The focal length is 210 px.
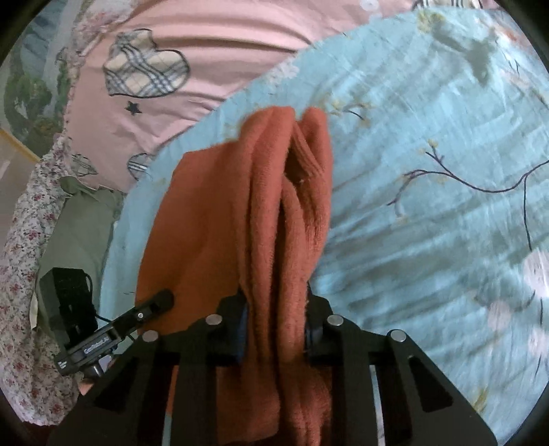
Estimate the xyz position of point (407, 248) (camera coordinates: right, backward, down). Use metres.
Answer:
(0.077, -0.104, 0.012)

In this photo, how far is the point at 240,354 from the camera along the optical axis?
66 millimetres

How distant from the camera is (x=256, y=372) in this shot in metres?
0.078

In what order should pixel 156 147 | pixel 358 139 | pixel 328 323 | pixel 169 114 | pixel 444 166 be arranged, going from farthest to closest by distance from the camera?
1. pixel 156 147
2. pixel 169 114
3. pixel 358 139
4. pixel 444 166
5. pixel 328 323

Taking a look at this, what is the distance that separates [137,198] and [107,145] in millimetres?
186

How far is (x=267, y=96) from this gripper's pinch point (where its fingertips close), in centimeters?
26.1

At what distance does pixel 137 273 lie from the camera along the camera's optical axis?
0.361 metres

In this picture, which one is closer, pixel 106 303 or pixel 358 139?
pixel 358 139

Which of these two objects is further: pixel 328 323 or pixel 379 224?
pixel 379 224

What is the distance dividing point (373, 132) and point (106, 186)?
0.833m

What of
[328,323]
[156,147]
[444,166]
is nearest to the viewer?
[328,323]

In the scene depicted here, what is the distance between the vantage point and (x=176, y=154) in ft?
1.279

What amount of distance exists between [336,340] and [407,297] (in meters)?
0.054

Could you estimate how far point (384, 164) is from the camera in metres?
0.128

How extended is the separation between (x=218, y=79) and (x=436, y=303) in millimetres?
411

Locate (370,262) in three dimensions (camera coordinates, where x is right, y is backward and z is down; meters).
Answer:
(0.059, -0.118, 0.021)

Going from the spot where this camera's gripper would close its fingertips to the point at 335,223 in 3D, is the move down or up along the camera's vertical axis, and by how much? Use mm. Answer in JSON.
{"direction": "up", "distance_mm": 39}

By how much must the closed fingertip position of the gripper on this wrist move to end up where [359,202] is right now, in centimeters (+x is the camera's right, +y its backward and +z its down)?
(5.8, -0.6, -5.4)

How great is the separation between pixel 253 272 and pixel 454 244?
108mm

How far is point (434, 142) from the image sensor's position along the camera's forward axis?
105mm

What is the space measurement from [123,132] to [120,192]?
318mm

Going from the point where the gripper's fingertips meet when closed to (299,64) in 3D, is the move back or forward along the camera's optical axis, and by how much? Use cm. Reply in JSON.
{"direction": "forward", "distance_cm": 10.2}

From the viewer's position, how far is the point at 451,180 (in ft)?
0.307

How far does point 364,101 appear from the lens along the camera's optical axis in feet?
0.488

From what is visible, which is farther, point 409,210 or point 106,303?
point 106,303

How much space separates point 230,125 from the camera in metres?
0.302

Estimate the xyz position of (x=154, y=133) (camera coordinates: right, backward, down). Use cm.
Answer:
(-27.7, -40.2, -22.0)
